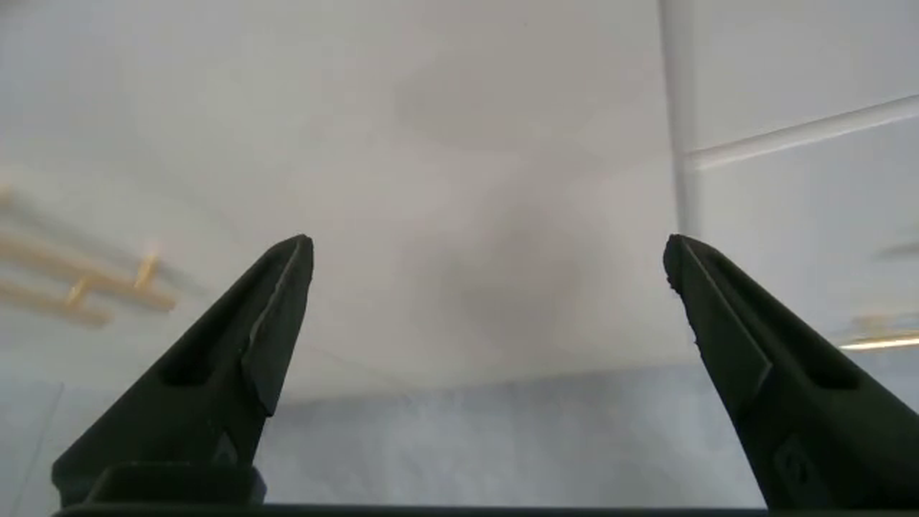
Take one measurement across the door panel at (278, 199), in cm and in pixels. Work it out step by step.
Physical size: about 36.5 cm
Edge pixels: (35, 199), (672, 199)
Size in the image = 672 - 35 = 637 px
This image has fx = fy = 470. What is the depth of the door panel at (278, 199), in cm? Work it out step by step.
Depth = focal length * physical size / size in the image = 470 * 36.5 / 637 = 26.9 cm
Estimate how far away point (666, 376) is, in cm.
68.6
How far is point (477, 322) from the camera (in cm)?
44.7
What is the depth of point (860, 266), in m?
0.358
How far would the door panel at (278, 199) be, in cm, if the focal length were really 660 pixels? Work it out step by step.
Depth = focal length * physical size / size in the image = 660 * 36.5 / 637 = 37.8 cm
